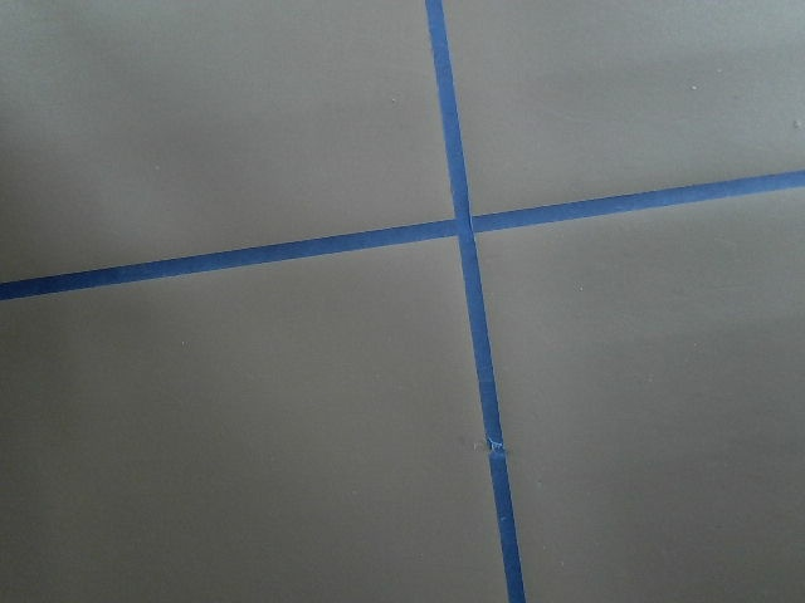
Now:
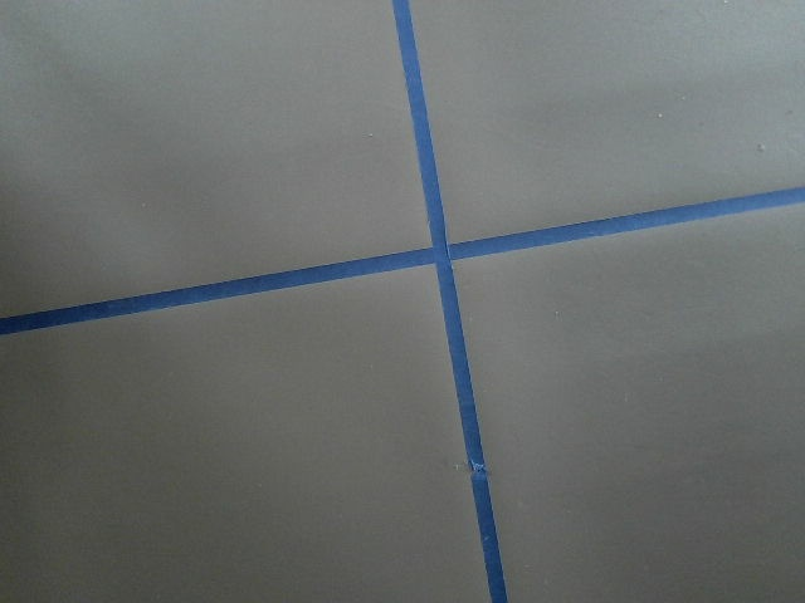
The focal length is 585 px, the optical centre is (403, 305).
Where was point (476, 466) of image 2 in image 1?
[494, 445]
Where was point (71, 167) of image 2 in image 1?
[82, 127]
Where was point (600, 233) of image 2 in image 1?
[629, 208]
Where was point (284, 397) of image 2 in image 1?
[299, 370]
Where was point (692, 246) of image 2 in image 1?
[723, 224]
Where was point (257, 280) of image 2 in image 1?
[273, 249]
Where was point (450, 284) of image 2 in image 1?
[473, 257]
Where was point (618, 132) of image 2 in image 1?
[650, 104]
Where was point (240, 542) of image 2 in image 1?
[251, 517]
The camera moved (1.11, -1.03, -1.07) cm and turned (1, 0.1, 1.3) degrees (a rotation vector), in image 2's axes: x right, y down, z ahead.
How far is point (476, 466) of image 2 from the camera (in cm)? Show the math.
In image 1: (494, 445)
Lens distortion: small
With the camera's turn undone = (494, 445) rotated by (-1, -0.1, -1.3) degrees = (497, 454)
Shift in x = 497 - 476 = 21 px
Pixels from centre = 497 - 403 = 94 px
Depth = (focal length * move right - pixels from centre * move ahead) / shift = (585 * 1.11 - 94 * (-1.07)) / 21 = (649.35 - (-100.58)) / 21 = 749.93 / 21 = 35.7 cm
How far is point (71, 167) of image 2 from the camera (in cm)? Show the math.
In image 1: (82, 127)
Lens distortion: small
With the camera's turn undone = (82, 127) rotated by (-1, -0.1, -1.3) degrees = (78, 145)
Shift in y = 145 - 167 = -22 px
Pixels from centre = 145 - 305 = -160 px
Depth = (focal length * move down - pixels from centre * move ahead) / shift = (585 * (-1.03) - (-160) * (-1.07)) / (-22) = (-602.55 - 171.2) / (-22) = -773.75 / (-22) = 35.2 cm
